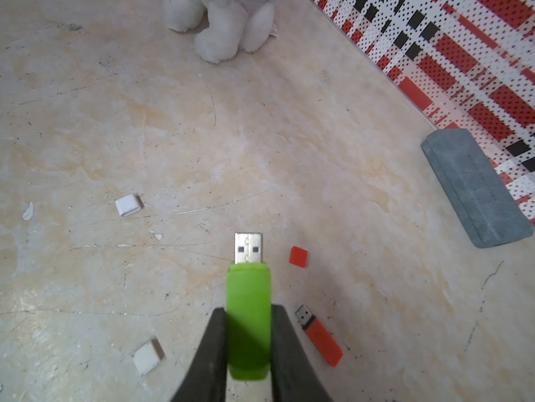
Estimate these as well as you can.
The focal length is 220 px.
Operator: Is the grey case at pixel (476,188) more than 0.16 metres in width? (yes/no)
Robot: No.
Operator: Between the table at pixel (62,138) and the grey case at pixel (476,188), what's closest to the camera?
Robot: table
Operator: I need to know which of the green drive at pixel (248,299) and the uncapped red drive at pixel (319,335) is farther from the camera.
Robot: uncapped red drive
